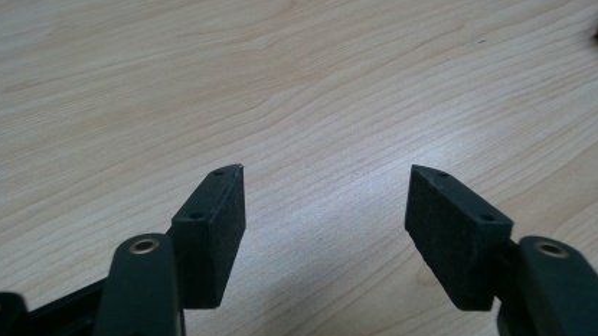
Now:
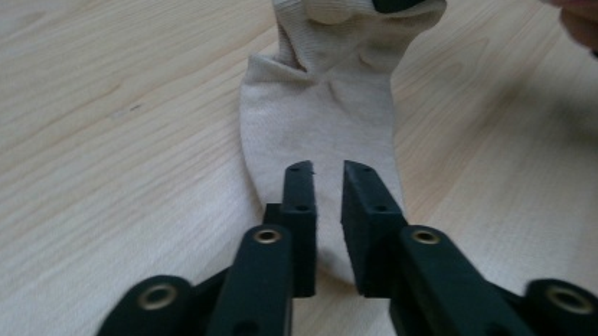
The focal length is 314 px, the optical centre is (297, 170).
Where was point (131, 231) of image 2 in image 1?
[509, 120]
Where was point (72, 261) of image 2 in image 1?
[472, 129]
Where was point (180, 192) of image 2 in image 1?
[541, 102]
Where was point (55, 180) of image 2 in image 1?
[440, 79]
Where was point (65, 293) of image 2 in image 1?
[474, 147]
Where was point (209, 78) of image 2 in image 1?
[538, 28]
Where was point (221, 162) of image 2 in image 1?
[569, 88]
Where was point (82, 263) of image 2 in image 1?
[480, 132]
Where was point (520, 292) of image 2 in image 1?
out of view
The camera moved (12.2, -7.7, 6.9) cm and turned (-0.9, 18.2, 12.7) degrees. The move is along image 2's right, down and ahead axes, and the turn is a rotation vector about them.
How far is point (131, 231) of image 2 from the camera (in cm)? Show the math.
In image 1: (509, 120)
Lens distortion: small
Without the rotation = (509, 120) rotated by (0.9, -18.2, -12.7) degrees = (373, 93)
Parallax in x = 373 − 131 = 242 px
Pixels from centre = 373 − 297 = 76 px
Depth = (focal length × move right − pixels from centre × move ahead) / parallax = (314 × 12.2 − 76 × 6.9) / 242 = (3830.8 − 524.4) / 242 = 3306.4 / 242 = 13.7 cm
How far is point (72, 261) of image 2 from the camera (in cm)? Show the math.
In image 1: (472, 129)
Lens distortion: small
Without the rotation = (472, 129) rotated by (0.9, -18.2, -12.7) degrees = (347, 105)
Parallax in x = 347 − 72 = 275 px
Pixels from centre = 347 − 297 = 50 px
Depth = (focal length × move right − pixels from centre × move ahead) / parallax = (314 × 12.2 − 50 × 6.9) / 275 = (3830.8 − 345) / 275 = 3485.8 / 275 = 12.7 cm
